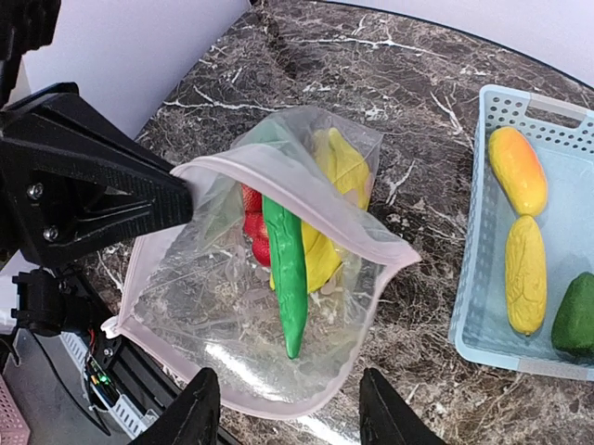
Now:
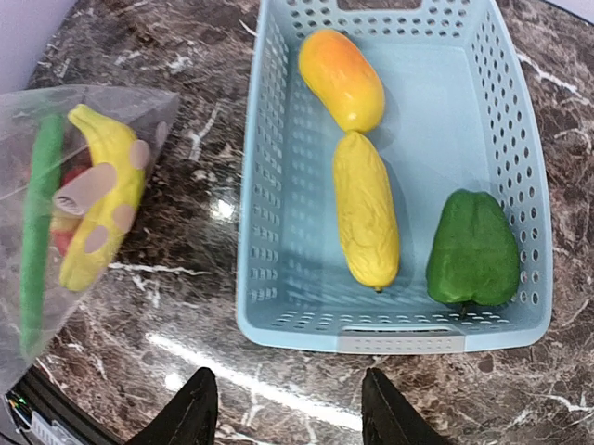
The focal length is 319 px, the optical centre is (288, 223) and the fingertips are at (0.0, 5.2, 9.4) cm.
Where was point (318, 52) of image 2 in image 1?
[510, 147]
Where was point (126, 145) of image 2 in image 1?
[364, 176]
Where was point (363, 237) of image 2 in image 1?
[530, 294]
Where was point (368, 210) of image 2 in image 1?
[536, 275]
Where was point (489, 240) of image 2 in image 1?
out of view
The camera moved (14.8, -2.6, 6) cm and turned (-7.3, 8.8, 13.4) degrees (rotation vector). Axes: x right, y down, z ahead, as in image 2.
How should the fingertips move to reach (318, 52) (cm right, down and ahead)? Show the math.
Match in image 1: (510, 147)
Lens distortion: too large to triangulate
Depth: about 25.0 cm
Right of the camera: about 2.7 cm
Down from the camera: about -14.9 cm
From the fingertips = (right, down, depth) - fingertips = (2.7, -14.9, 25.0) - (0.0, 5.2, 9.4) = (2.7, -20.1, 15.6) cm
Between the fingers? no
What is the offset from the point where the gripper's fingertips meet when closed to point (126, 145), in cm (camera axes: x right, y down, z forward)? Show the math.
Match in image 1: (364, 176)
Lens distortion: too large to triangulate
Depth: about 24.7 cm
Right of the camera: about -14.1 cm
Down from the camera: about -6.8 cm
From the fingertips = (right, down, depth) - fingertips = (-14.1, -6.8, 24.7) - (0.0, 5.2, 9.4) = (-14.1, -12.0, 15.3) cm
Between the fingers? no
